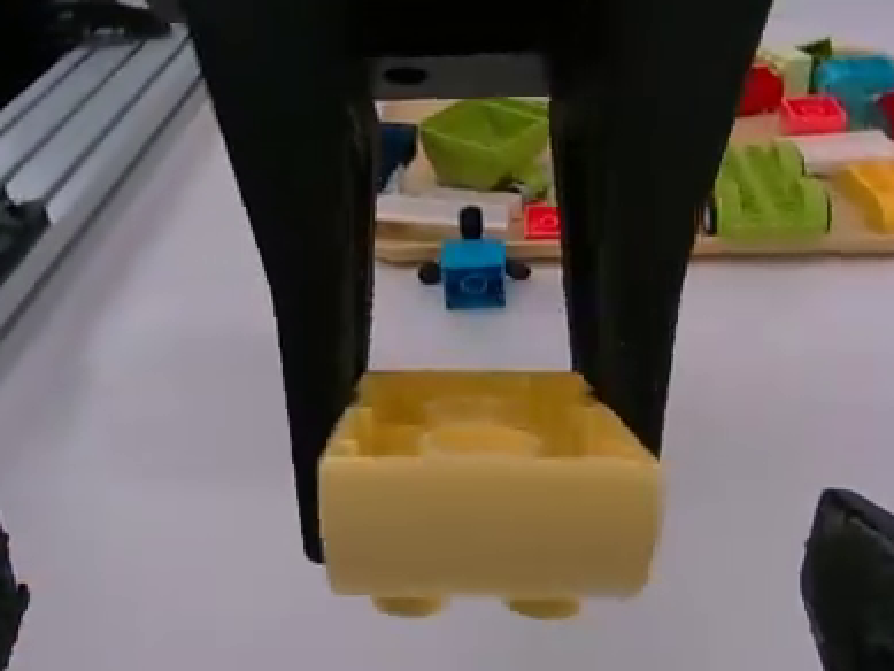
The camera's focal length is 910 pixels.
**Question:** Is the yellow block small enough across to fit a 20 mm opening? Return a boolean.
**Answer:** False

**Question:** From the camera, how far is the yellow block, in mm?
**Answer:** 84

